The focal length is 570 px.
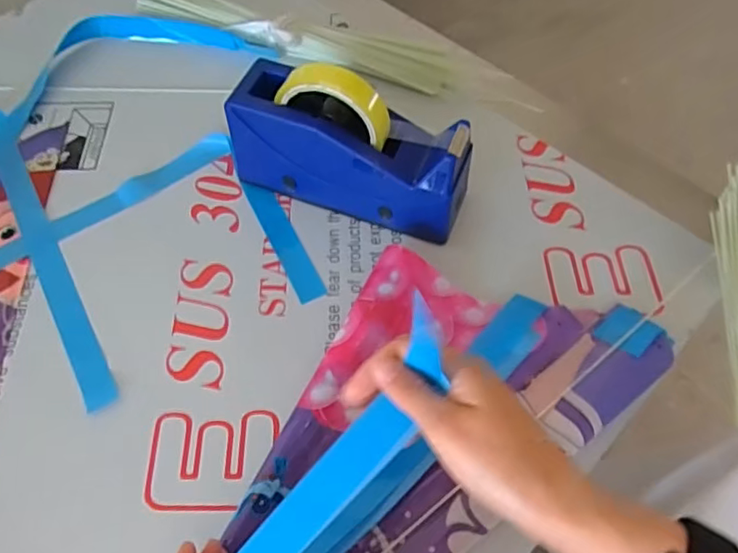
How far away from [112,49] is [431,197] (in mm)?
419

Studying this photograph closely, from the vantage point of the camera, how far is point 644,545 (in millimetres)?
248

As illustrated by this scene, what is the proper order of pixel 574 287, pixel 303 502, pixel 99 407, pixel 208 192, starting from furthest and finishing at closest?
pixel 208 192 > pixel 574 287 > pixel 99 407 > pixel 303 502

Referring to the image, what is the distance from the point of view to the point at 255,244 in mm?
512

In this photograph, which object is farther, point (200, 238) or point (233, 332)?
point (200, 238)

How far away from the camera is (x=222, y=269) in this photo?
0.50 meters

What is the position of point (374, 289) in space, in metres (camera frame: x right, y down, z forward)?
(0.004, 0.010, 0.457)

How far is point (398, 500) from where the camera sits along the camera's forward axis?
39.2 centimetres

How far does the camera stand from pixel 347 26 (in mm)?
674

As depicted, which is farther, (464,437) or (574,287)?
(574,287)

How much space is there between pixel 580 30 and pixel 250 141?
4.002 ft

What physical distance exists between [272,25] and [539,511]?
1.835ft

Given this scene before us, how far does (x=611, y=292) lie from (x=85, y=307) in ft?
1.45

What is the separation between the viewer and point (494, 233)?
52.3 centimetres

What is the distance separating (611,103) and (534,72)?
7.76 inches

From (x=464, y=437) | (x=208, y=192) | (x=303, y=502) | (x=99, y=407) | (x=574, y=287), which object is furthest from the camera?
(x=208, y=192)

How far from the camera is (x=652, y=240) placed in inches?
19.91

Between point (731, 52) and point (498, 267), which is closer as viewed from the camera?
point (498, 267)

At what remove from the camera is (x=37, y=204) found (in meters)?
0.53

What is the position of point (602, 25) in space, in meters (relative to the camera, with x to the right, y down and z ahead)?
(0.577, -0.620, 1.417)

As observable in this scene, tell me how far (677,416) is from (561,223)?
2.078ft

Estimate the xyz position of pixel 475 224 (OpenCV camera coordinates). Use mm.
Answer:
(98, -48, 528)

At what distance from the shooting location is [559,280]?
0.49 m
